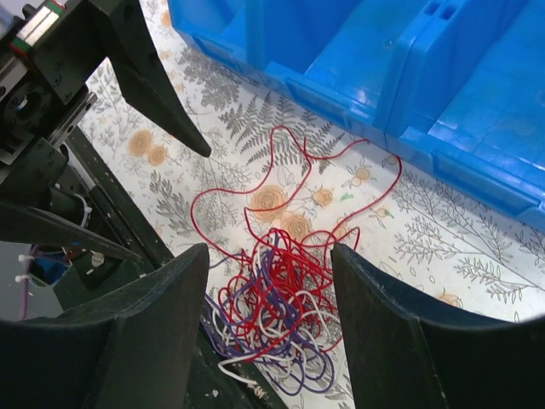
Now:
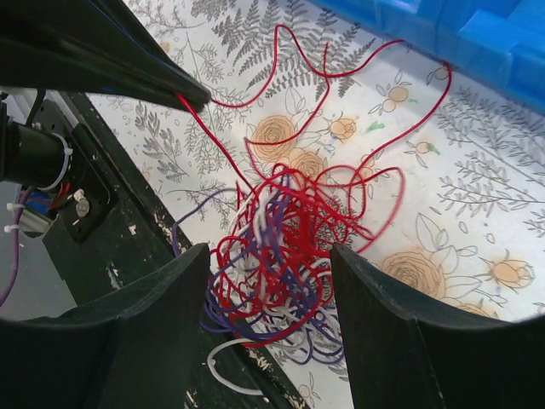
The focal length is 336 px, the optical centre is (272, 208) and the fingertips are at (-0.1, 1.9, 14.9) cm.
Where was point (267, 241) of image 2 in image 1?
[262, 275]
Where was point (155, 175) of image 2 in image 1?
[166, 231]
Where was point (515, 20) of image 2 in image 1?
[432, 134]
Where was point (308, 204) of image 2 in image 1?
[295, 257]
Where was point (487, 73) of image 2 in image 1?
[420, 164]
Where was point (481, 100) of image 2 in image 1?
[420, 180]
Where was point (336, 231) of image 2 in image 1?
[317, 279]
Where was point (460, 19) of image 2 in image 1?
[399, 130]
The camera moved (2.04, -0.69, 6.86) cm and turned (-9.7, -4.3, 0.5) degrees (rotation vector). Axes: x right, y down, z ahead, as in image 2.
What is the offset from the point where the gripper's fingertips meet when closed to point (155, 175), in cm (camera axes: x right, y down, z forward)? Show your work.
Same point in image 1: (166, 231)
Lens distortion: small
With the camera's turn undone = (166, 231) rotated by (9.7, 4.3, -0.5) degrees = (193, 175)
Disparity in x = 193 - 155 = 38 px
Pixels from centre = 193 - 272 = -79 px
Depth = (focal length * move right - pixels from centre * move ahead) / disparity = (336 * 2.04 - (-79) * 6.86) / 38 = (685.44 - (-541.94)) / 38 = 1227.38 / 38 = 32.3 cm
Right of the camera = (x - centre x) * depth / focal length = (155 - 272) * 32.3 / 336 = -11.2 cm
Down from the camera = (y - centre y) * depth / focal length = (175 - 208) * 32.3 / 336 = -3.2 cm
From the fingertips = (right, down, depth) - fingertips = (-11.2, -3.2, 32.3) - (-0.1, 1.9, 14.9) = (-11.1, -5.1, 17.4) cm
Is that point where the fingertips would close? no
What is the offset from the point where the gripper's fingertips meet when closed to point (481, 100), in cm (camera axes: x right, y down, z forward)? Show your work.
Same point in image 1: (420, 180)
Lens distortion: small, but the point shifts too little to triangulate reliably
Depth by eye ~ 21.0 cm
Right of the camera = (x - centre x) * depth / focal length = (481 - 272) * 21.0 / 336 = 13.1 cm
Down from the camera = (y - centre y) * depth / focal length = (100 - 208) * 21.0 / 336 = -6.8 cm
From the fingertips = (right, down, depth) - fingertips = (13.1, -6.8, 21.0) - (-0.1, 1.9, 14.9) = (13.2, -8.7, 6.1) cm
Is that point where the fingertips would close? no
